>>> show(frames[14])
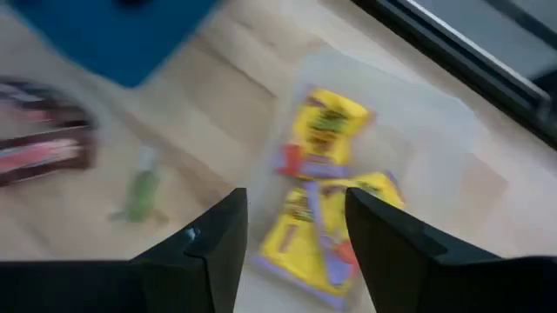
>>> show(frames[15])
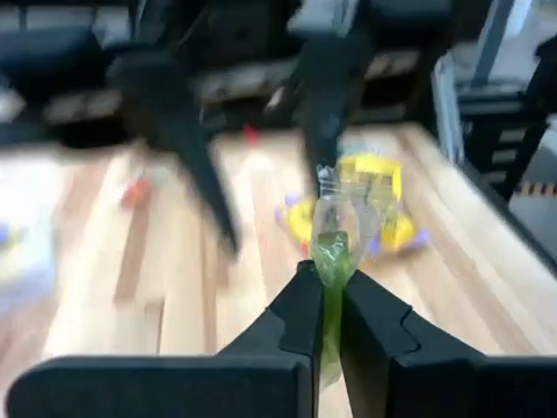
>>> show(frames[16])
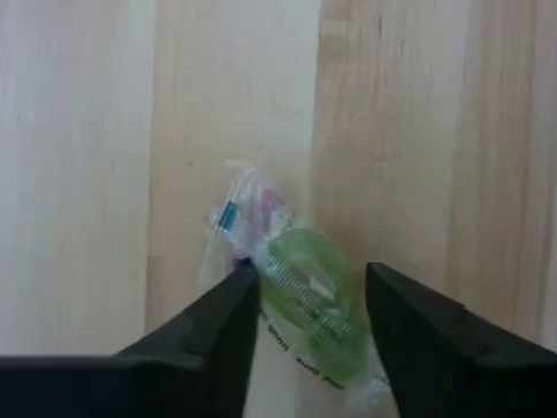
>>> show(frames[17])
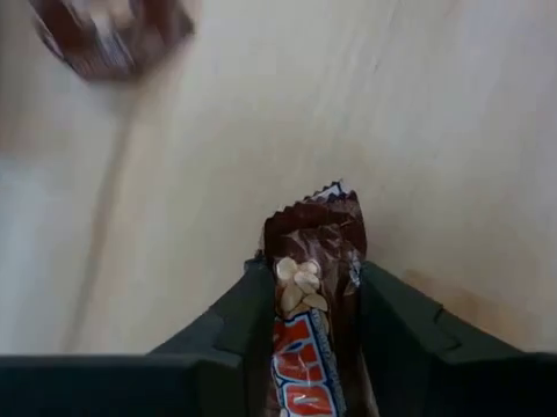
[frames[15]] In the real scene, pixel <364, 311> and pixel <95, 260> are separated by 35 cm, point to point.
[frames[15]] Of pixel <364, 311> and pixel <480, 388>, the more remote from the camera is pixel <364, 311>.
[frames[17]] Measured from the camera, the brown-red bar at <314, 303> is 9 cm away.
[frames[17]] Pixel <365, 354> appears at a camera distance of 9 cm.
